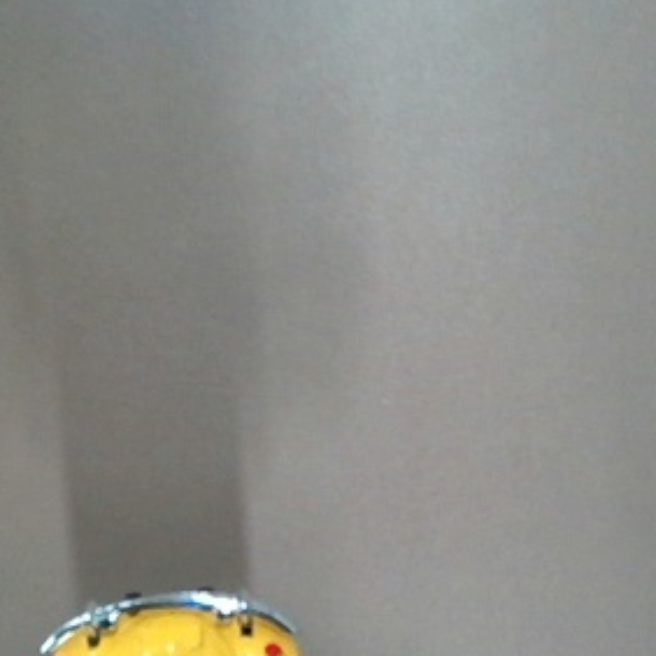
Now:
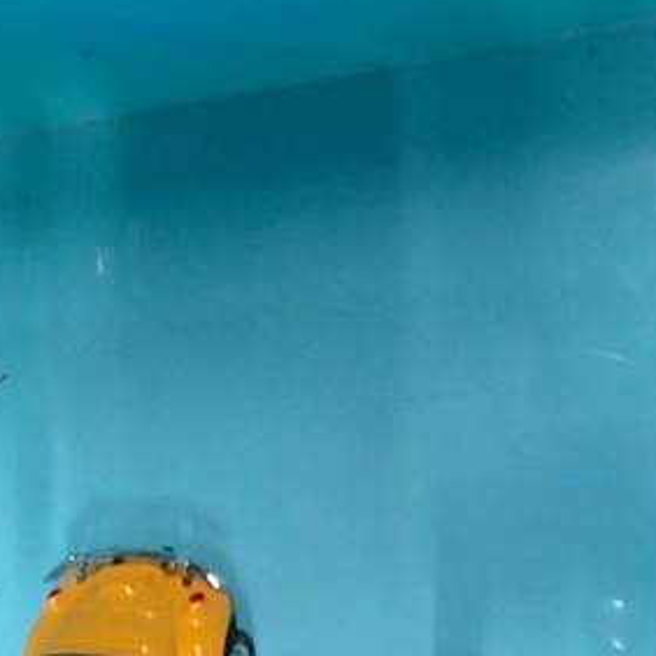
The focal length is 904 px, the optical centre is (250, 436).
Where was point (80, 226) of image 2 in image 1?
out of view
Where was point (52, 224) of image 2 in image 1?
out of view
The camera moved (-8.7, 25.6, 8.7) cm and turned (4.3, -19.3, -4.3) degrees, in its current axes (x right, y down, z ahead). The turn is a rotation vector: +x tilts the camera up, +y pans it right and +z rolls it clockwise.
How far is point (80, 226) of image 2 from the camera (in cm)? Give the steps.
Match in image 1: out of view, so can't triangulate
Depth by eye ≈ 20.4 cm
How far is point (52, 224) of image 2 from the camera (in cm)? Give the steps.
Match in image 1: out of view, so can't triangulate
Depth by eye ≈ 20.6 cm
